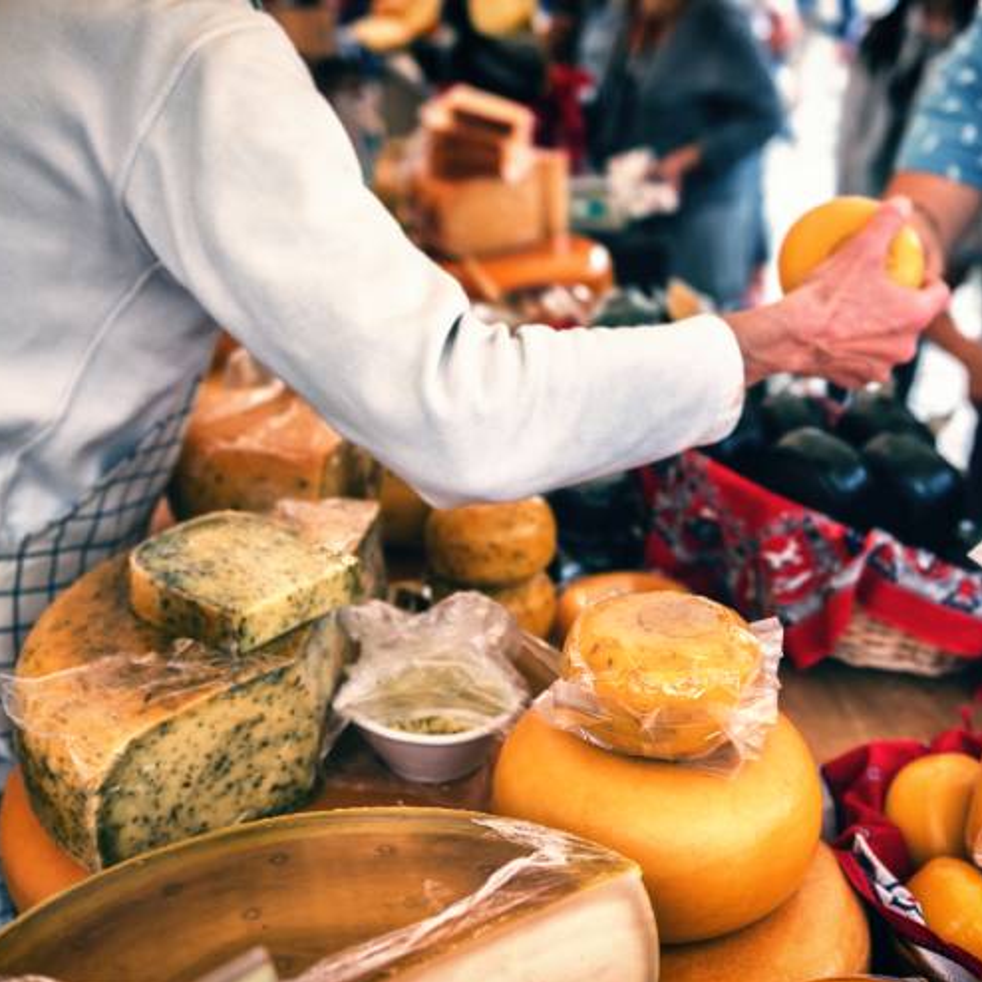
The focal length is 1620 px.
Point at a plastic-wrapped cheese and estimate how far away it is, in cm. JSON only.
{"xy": [160, 724], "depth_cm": 113.3}
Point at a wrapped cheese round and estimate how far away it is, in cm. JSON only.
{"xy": [676, 819], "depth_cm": 110.3}
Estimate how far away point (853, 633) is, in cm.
158.9
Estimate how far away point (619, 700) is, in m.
1.107
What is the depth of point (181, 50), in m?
1.137
